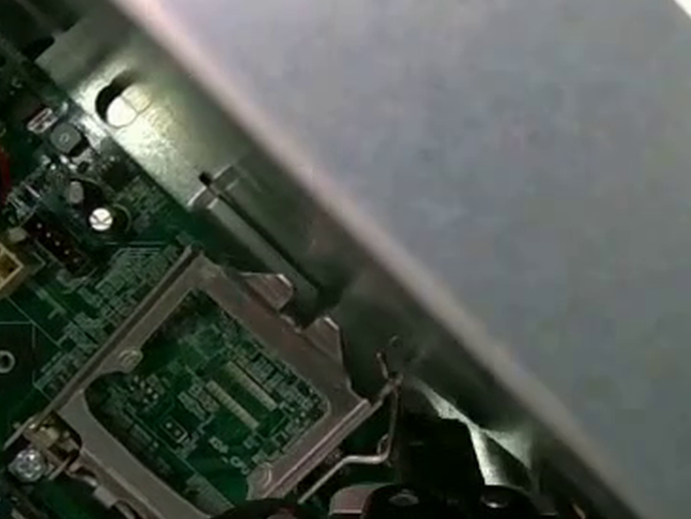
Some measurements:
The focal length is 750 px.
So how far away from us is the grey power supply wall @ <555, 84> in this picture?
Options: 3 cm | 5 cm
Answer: 3 cm
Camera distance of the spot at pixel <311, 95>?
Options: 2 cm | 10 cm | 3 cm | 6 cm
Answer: 3 cm
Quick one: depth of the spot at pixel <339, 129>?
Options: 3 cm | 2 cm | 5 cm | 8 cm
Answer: 3 cm
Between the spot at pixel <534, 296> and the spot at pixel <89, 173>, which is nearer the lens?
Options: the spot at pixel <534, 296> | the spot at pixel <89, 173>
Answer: the spot at pixel <534, 296>
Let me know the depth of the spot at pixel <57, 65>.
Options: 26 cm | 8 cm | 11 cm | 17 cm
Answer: 17 cm
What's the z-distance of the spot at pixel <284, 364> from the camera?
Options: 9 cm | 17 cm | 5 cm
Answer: 17 cm
